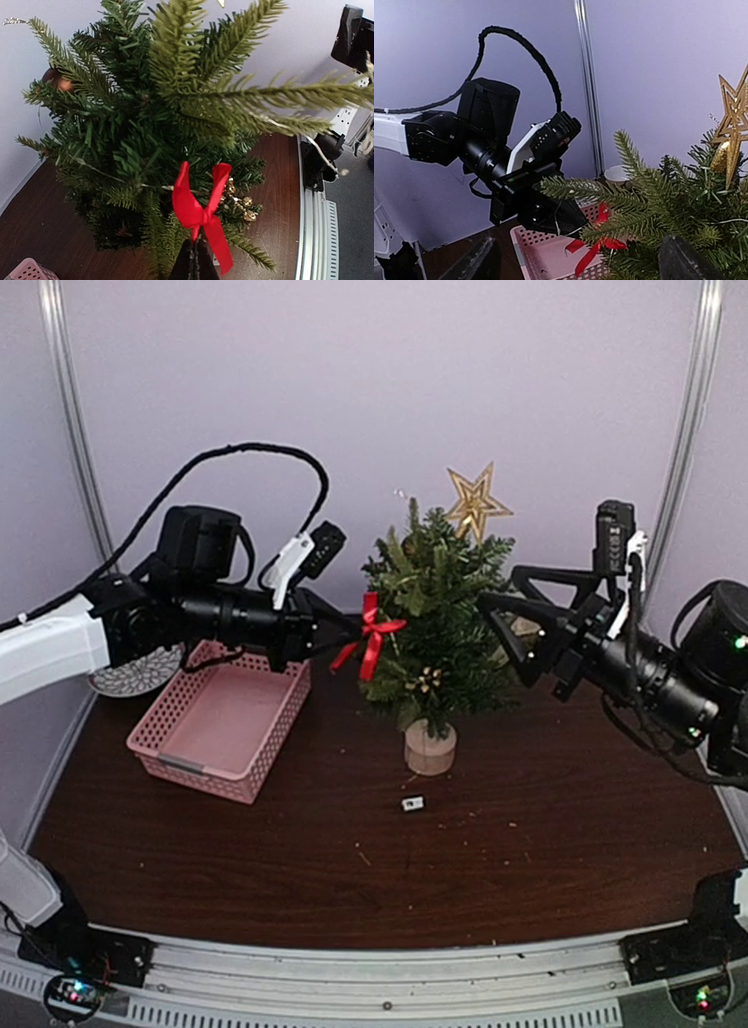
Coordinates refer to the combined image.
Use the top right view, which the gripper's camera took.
Operator: Is the tree near [698, 222] leftward or rightward of the gripper?
Robot: right
